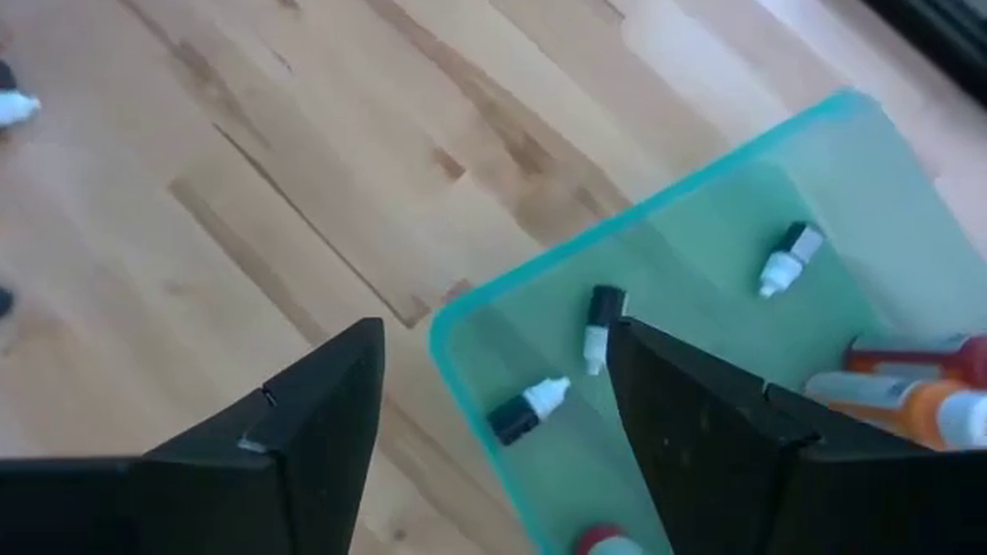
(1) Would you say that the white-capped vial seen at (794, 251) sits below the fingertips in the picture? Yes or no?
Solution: No
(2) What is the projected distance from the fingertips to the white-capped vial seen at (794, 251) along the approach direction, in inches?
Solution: 7.4
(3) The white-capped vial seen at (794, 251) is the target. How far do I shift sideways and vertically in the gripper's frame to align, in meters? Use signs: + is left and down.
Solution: -0.181, 0.050
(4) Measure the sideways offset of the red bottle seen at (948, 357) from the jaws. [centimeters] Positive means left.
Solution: -21.8
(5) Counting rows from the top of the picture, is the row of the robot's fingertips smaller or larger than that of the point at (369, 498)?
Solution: Smaller
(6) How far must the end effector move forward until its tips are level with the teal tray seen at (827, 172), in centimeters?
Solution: 23.3
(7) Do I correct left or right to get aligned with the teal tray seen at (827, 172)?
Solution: right
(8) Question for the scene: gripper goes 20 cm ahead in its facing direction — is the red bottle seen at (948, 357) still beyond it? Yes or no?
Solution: No
